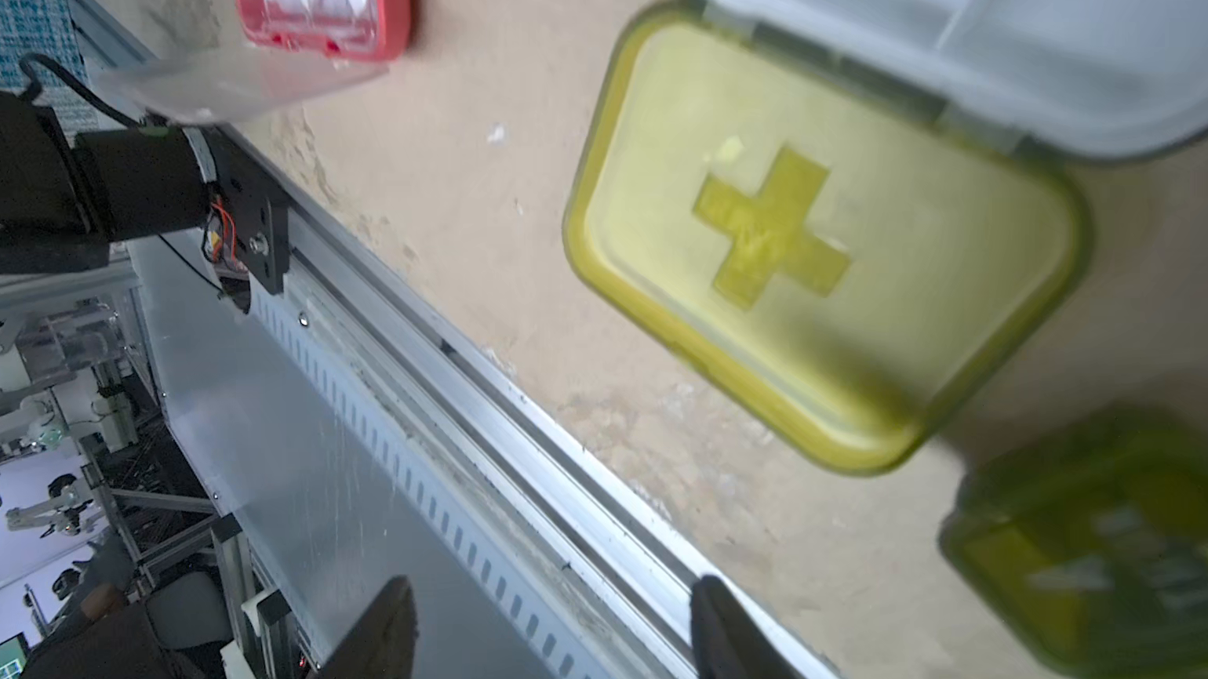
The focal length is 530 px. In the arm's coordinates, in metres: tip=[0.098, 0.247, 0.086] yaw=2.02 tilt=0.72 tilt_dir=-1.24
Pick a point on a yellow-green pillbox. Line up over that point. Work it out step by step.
Yellow-green pillbox: at (830, 238)
Spot straight below the gripper: (737, 423)
Offset right in the picture ≈ 0.014 m
Offset up in the picture ≈ 0.053 m
Picture right, in the arm's axes = (cos(yaw), sin(yaw)) = (cos(2.02), sin(2.02)) = (-0.434, 0.901)
Picture up, in the arm's axes = (-sin(yaw), cos(yaw)) = (-0.901, -0.434)
Move = offset right × picture right + offset up × picture up = 0.014 × (-0.434, 0.901) + 0.053 × (-0.901, -0.434) = (-0.054, -0.010) m
New position = tip + move = (0.098, 0.247) + (-0.054, -0.010) = (0.044, 0.237) m
Distance to move = √((-0.054)² + (-0.010)²) = 0.055 m
Lined up before moving (within 0.02 m)? 0.055 ≥ 0.02, so no
